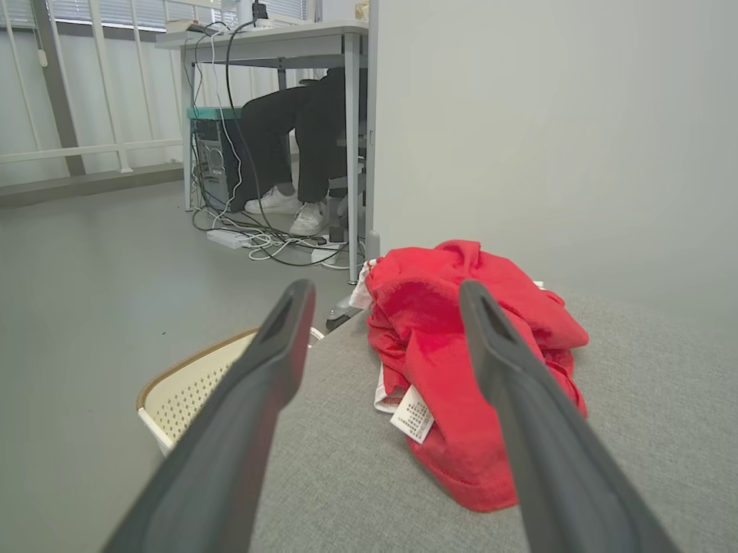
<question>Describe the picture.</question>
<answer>Two gripper fingers point toward a crumpled red cloth item with a white tag on a grey fabric surface, with a cream basket on the floor and a person sitting at a white desk in the background.</answer>
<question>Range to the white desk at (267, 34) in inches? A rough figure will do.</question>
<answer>Roughly 45 inches.</answer>
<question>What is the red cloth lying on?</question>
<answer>A grey fabric surface</answer>
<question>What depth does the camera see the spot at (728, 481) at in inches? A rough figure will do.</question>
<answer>Roughly 9 inches.</answer>
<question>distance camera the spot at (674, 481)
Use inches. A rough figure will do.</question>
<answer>Roughly 9 inches.</answer>
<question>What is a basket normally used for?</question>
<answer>Holding or carrying things</answer>
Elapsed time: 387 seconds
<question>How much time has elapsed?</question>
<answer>387 seconds have elapsed.</answer>
